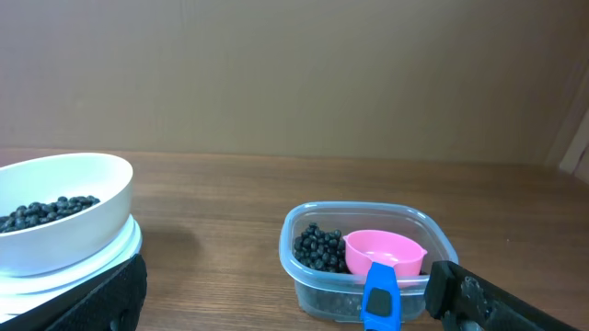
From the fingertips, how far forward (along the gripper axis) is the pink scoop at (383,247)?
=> about 18.3 centimeters
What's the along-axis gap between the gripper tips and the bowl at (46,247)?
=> about 12.9 centimeters
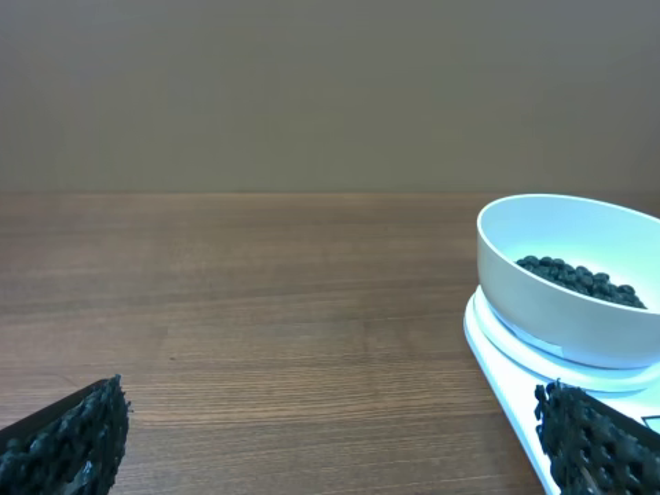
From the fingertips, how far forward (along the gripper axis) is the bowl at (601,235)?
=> about 27.6 centimeters
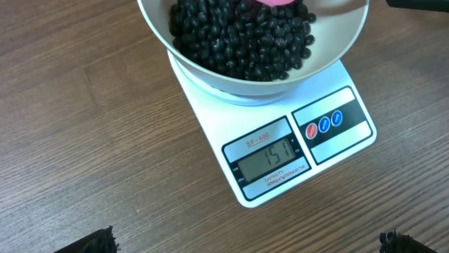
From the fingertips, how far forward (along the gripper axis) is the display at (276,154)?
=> about 16.5 centimeters
